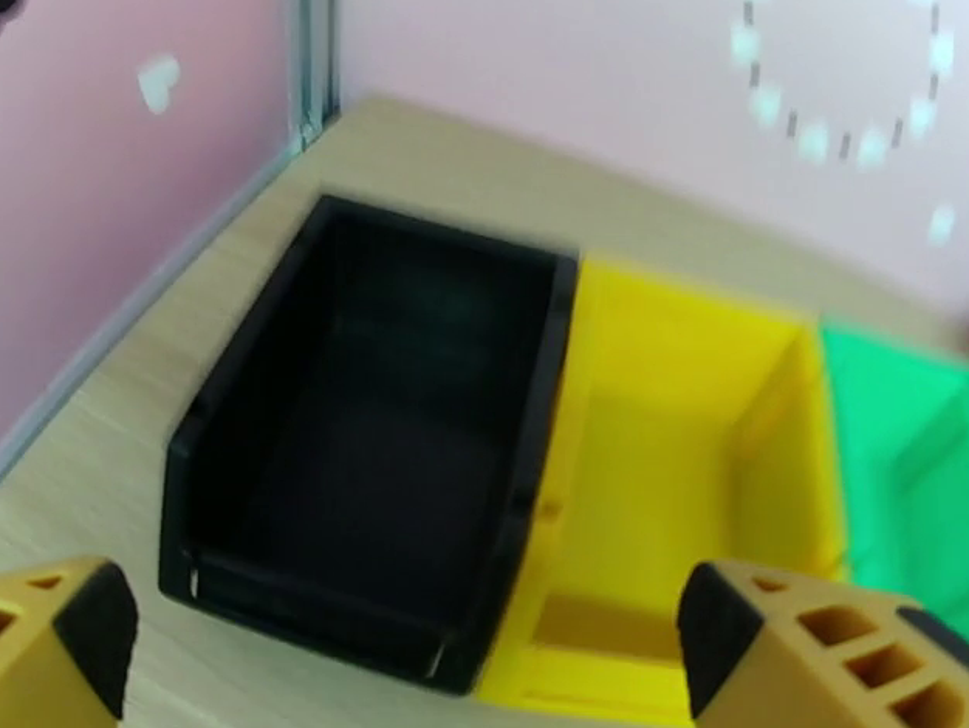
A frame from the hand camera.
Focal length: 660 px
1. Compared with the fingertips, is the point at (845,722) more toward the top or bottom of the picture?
Bottom
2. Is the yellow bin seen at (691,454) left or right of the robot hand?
Right
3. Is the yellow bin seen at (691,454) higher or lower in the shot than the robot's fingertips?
Higher
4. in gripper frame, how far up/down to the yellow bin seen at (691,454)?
Down 12.5 cm
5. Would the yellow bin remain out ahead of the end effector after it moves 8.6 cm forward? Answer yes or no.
Yes
